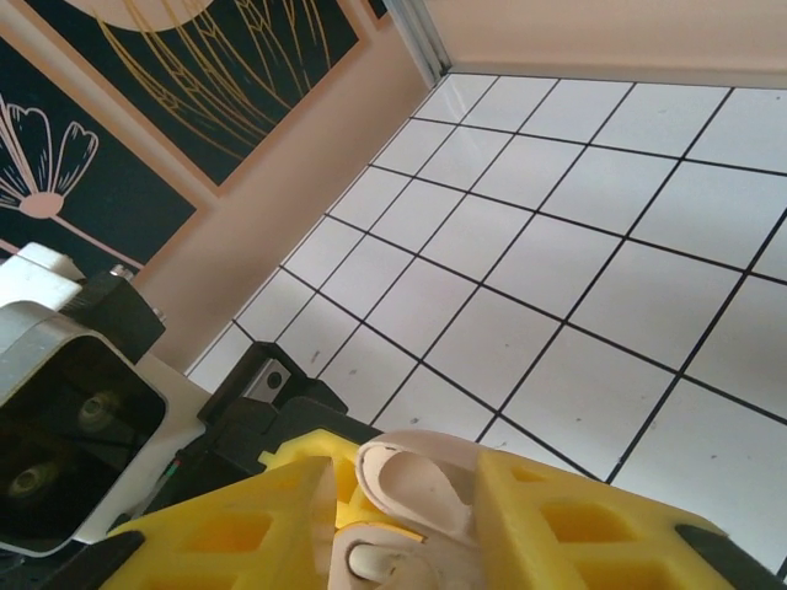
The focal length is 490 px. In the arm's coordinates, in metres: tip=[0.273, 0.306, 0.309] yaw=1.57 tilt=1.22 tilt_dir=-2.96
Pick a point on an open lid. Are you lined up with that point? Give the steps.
Open lid: at (412, 486)
Spot straight below the gripper: (423, 493)
Gap right in the picture: about -0.003 m
Gap up in the picture: about 0.002 m
Picture right, in the arm's axes = (cos(yaw), sin(yaw)) = (cos(1.57), sin(1.57)) = (0.001, 1.000)
Picture up, in the arm's axes = (-sin(yaw), cos(yaw)) = (-1.000, 0.001)
Move = gap right * picture right + gap up * picture up = -0.003 * (0.001, 1.000) + 0.002 * (-1.000, 0.001) = (-0.002, -0.003) m
Goal = tip + move = (0.273, 0.306) + (-0.002, -0.003) = (0.271, 0.303) m
Length of the move = sqrt((-0.002)^2 + (-0.003)^2) = 0.004 m
Lined up (within 0.02 m)? 0.004 < 0.02, so yes
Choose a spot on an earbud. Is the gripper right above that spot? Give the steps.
Earbud: at (375, 564)
Spot straight below the gripper: (423, 493)
Gap right in the picture: about -0.013 m
Gap up in the picture: about -0.011 m
Picture right, in the arm's axes = (cos(yaw), sin(yaw)) = (cos(1.57), sin(1.57)) = (0.001, 1.000)
Picture up, in the arm's axes = (-sin(yaw), cos(yaw)) = (-1.000, 0.001)
Move = gap right * picture right + gap up * picture up = -0.013 * (0.001, 1.000) + (-0.011) * (-1.000, 0.001) = (0.011, -0.013) m
Goal = tip + move = (0.273, 0.306) + (0.011, -0.013) = (0.284, 0.293) m
Length of the move = sqrt(0.011^2 + (-0.013)^2) = 0.017 m
Lined up (within 0.02 m)? 0.017 < 0.02, so yes
